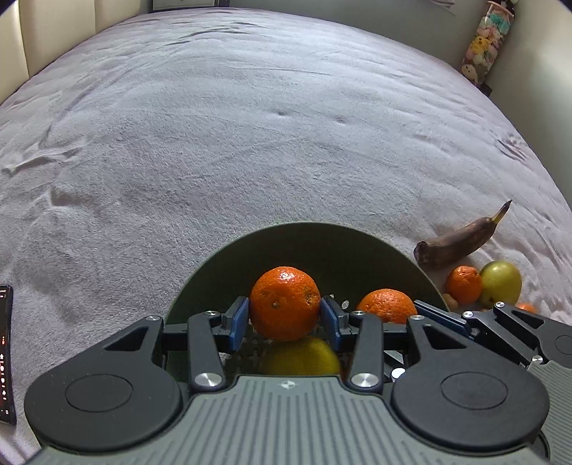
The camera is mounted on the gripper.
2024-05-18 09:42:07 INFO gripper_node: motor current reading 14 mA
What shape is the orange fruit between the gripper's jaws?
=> Round, like a ball
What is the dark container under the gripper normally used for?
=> Holding food or other items
How do the yellow-green apple at (501, 281) and the tangerine at (284, 308) compare, which is closer to the camera? Answer in a sentence.
=> Between the yellow-green apple at (501, 281) and the tangerine at (284, 308), the one more in the foreground is the tangerine.
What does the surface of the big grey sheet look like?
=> Wrinkled and crinkly
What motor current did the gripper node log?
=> The gripper node logged a motor current of 14 mA.
